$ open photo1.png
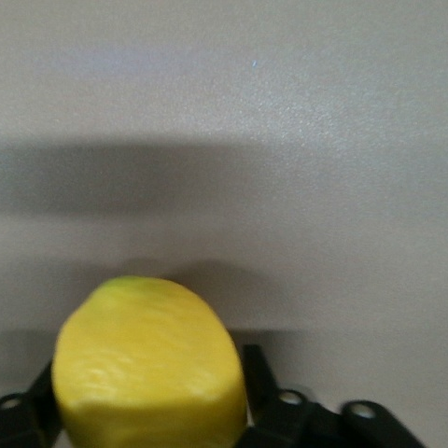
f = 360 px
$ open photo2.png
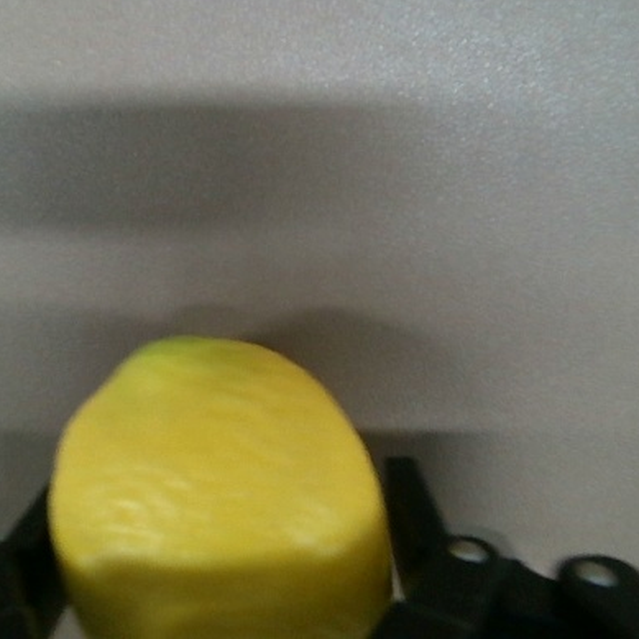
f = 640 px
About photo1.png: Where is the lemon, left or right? left
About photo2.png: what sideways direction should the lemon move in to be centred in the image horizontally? right
